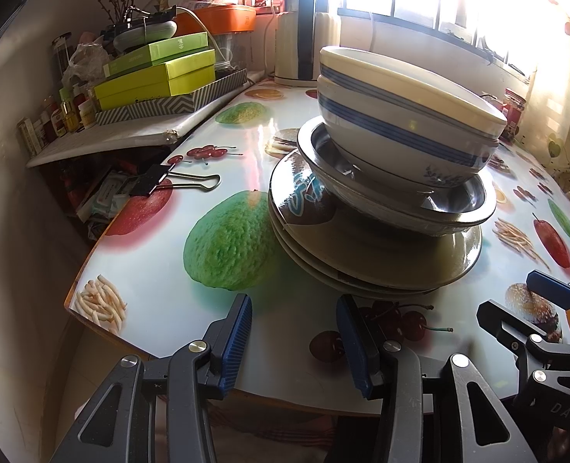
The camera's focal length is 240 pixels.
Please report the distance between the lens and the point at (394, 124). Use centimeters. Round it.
8 cm.
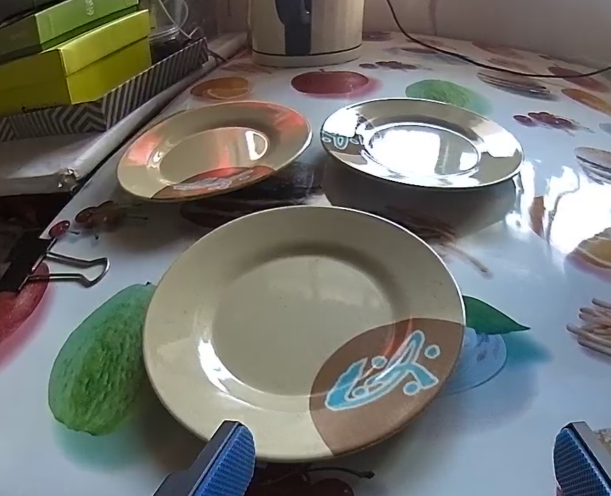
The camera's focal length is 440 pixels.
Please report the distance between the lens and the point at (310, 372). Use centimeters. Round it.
18 cm.
